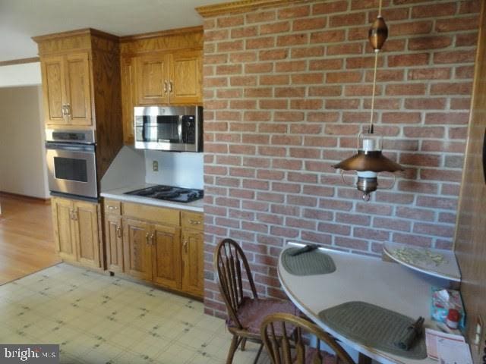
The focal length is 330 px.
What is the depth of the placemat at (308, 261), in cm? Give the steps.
Edges: (280, 262), (334, 262)
Physical span ≈ 28.0 cm
Apparent span = 334 - 280 = 54 px
Distance from the camera = focal length · physical span / apparent span = 330 · 28.0 / 54 = 171.1 cm
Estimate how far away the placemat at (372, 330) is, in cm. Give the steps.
Edges: (318, 313), (426, 349)
Physical span ≈ 41.3 cm
Apparent span = √((426 - 318)² + (349 - 313)²) = 114 px
Distance from the camera = focal length · physical span / apparent span = 330 · 41.3 / 114 = 119.6 cm
